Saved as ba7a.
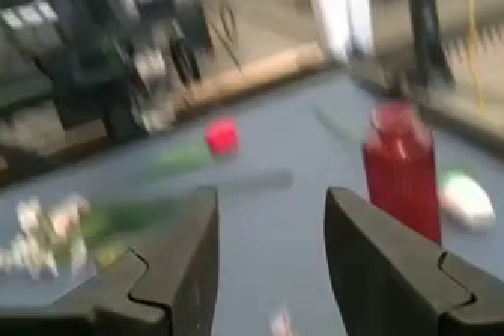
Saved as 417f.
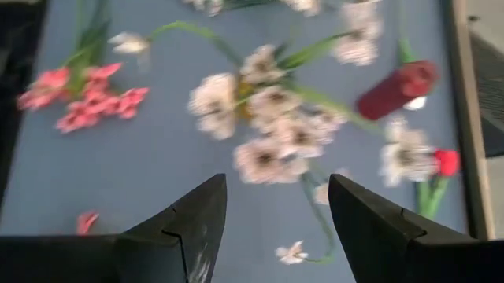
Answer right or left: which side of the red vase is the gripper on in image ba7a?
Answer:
left
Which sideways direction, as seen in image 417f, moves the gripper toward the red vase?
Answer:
right
